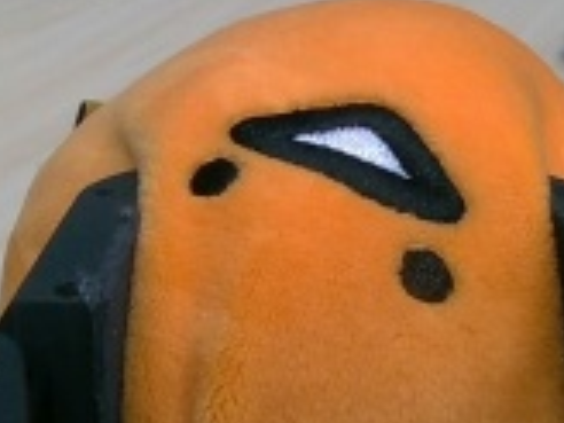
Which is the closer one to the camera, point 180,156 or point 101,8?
point 180,156

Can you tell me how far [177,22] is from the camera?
399 millimetres

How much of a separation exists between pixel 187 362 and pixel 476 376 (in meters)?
0.031

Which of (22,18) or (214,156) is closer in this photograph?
(214,156)

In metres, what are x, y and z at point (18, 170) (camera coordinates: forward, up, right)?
(0.307, 0.017, -0.109)

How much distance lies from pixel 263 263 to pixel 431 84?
0.032 metres

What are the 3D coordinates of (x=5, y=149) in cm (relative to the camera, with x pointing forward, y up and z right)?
(31.6, 2.7, -11.9)

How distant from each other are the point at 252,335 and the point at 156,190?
0.072 feet

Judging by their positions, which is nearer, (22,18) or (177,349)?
(177,349)

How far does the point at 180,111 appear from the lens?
0.310 feet

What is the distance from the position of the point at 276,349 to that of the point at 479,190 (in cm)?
3.1

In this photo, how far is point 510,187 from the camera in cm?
9.0

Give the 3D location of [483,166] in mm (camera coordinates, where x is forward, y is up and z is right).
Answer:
(91, 5, 24)

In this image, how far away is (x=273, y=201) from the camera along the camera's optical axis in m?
0.088

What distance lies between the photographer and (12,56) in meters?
0.369

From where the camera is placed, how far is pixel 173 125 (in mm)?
94

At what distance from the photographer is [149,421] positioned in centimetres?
8.0

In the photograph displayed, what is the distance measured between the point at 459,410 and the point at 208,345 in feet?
0.091

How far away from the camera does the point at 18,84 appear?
1.157ft

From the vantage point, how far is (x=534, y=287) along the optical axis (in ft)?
0.285
